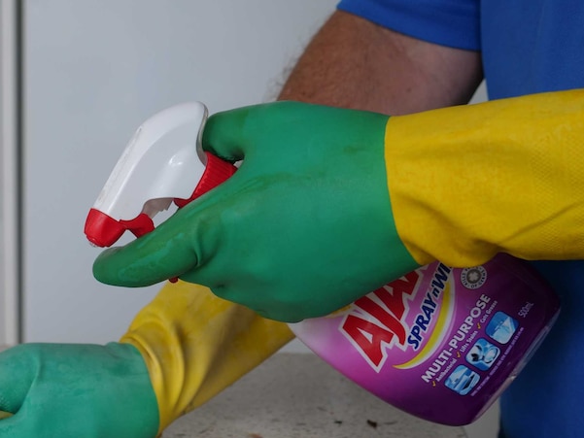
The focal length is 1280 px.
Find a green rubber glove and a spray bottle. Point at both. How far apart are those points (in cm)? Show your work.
Green rubber glove: at (280, 216), depth ≈ 64.4 cm
Spray bottle: at (380, 331), depth ≈ 69.4 cm
Offset in the image plane ≈ 8.3 cm
Depth offset = 69.4 - 64.4 = 5.0 cm
Total distance = √(offset in the image plane² + depth offset²) = √(8.3² + 5.0²) = 9.7 cm
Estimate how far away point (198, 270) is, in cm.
67.0
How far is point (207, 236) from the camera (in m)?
0.65
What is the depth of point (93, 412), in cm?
73.0
